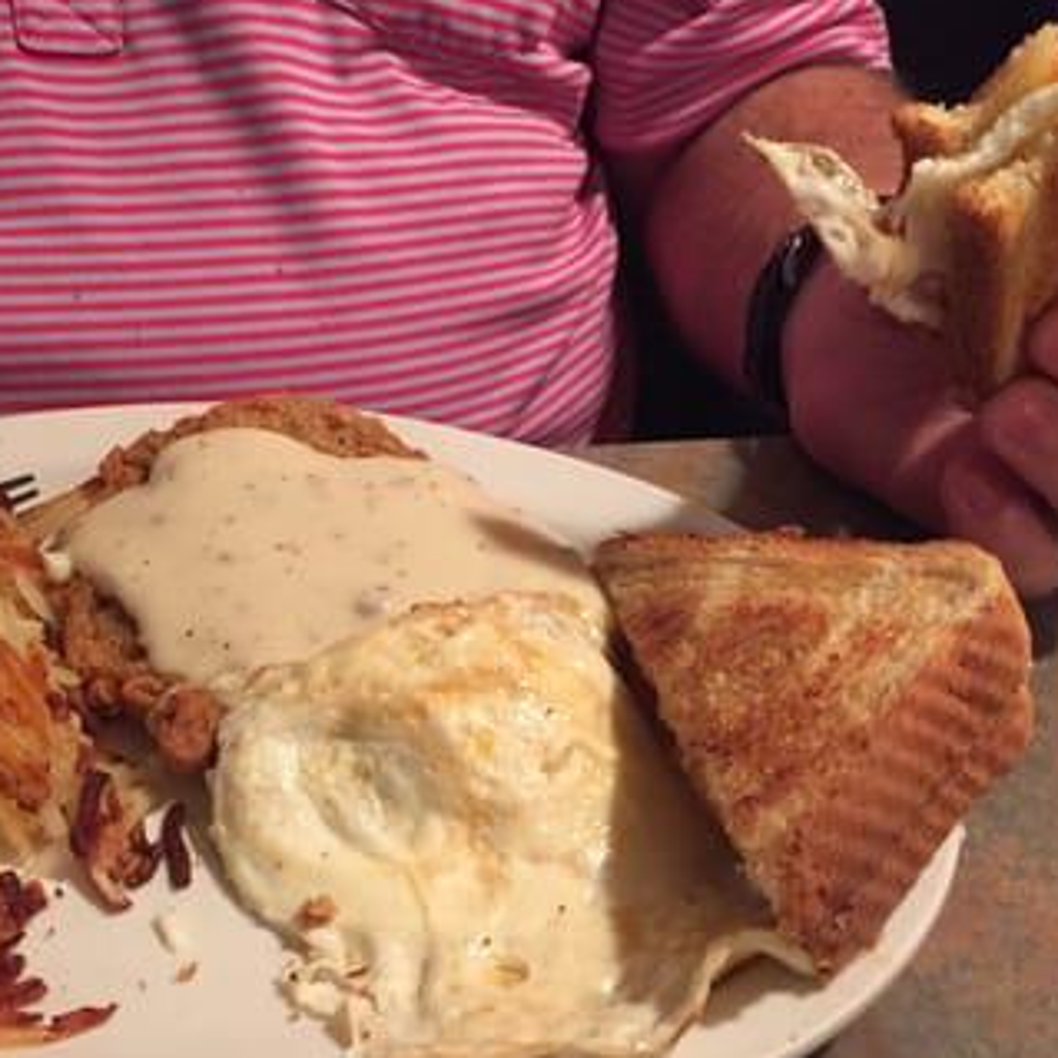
[request] distance camera the white gravy
Measure in cm. Digits only.
[reply] 58.1
[request] From where this photo was taken, how far away is the fried egg seen at (475, 847), in cm? Digits only.
[reply] 51.6
